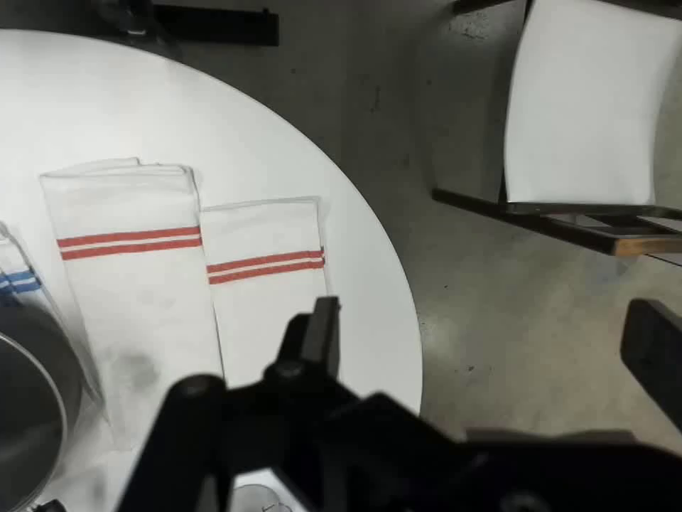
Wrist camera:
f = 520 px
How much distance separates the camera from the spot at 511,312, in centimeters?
174.7

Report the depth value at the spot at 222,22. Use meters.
1.313

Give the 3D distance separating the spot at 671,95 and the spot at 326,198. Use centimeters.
166.3

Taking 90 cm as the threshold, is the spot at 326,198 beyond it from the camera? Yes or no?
no

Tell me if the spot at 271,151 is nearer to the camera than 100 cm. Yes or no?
yes

